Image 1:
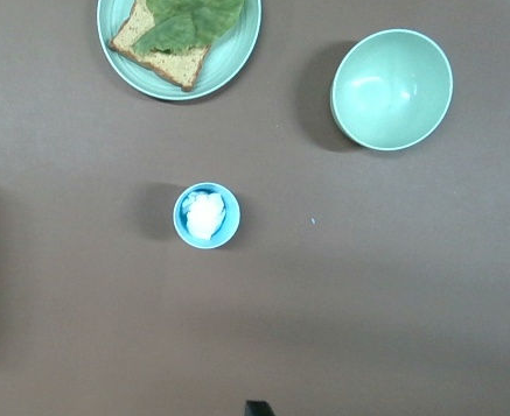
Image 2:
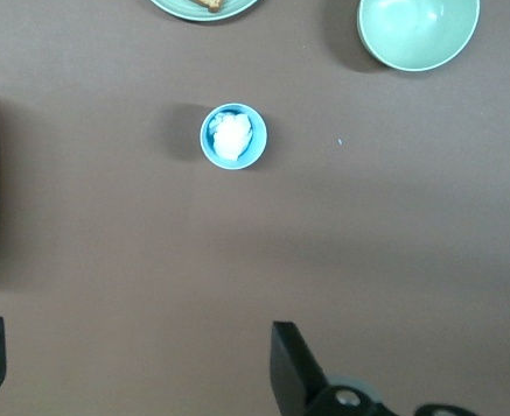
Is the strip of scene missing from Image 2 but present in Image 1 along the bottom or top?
top
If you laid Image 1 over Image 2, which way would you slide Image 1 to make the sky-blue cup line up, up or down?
up
